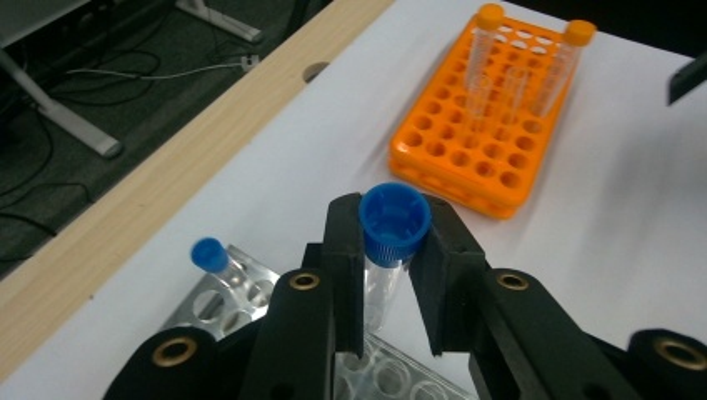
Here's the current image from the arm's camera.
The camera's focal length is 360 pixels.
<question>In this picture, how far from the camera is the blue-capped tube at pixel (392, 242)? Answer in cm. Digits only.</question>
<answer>9.0</answer>
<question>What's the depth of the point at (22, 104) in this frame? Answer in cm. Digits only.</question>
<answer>135.7</answer>
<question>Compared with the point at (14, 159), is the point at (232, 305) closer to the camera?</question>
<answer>yes</answer>
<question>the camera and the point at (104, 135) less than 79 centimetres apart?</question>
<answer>no</answer>
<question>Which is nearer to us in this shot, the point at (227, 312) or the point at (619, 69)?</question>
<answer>point at (227, 312)</answer>
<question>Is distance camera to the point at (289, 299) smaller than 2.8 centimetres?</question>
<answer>no</answer>
